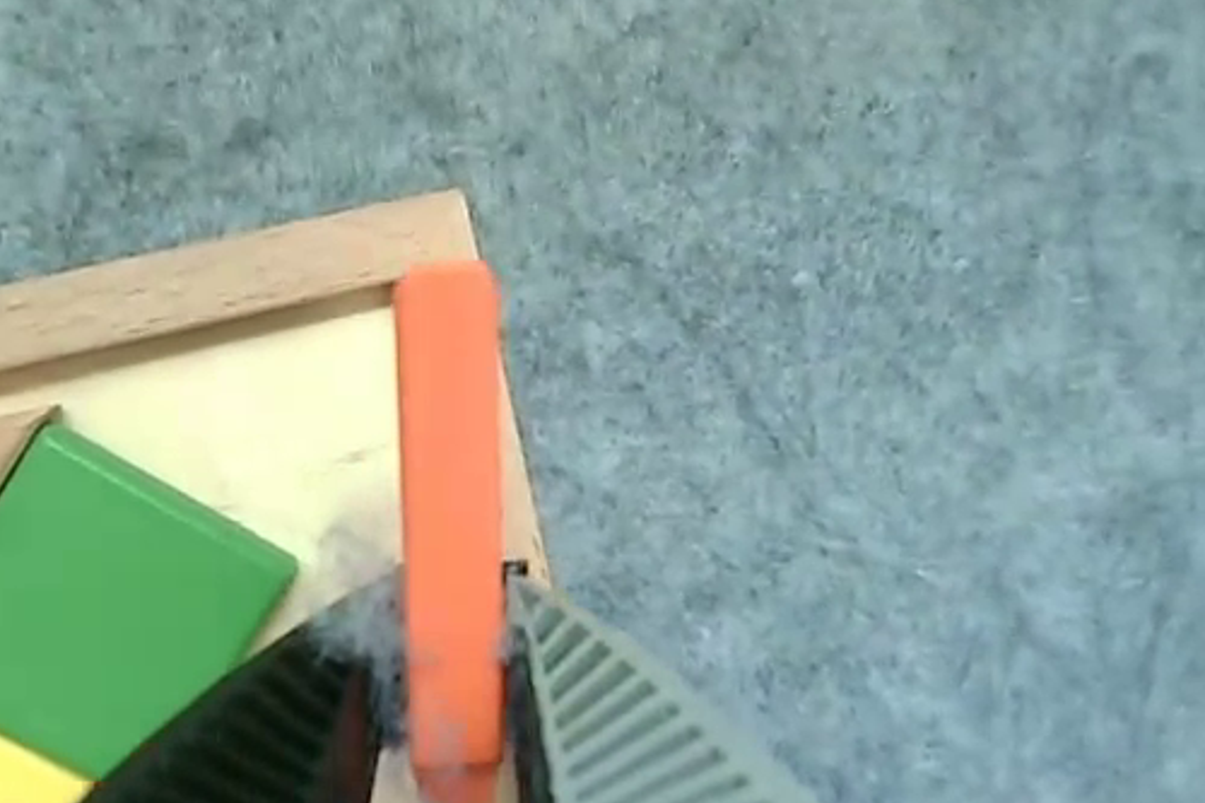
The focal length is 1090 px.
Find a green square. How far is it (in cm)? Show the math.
Location: (104, 596)
Endpoints: (23, 743), (170, 488)
Apparent span = √((170 - 23)² + (743 - 488)²) = 294 px
True span ≈ 3.5 cm
Depth = focal length × true span / apparent span = 1090 × 3.5 / 294 = 13.0 cm
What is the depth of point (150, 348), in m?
0.14
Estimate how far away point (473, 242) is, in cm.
13.8
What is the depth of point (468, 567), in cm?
11.0
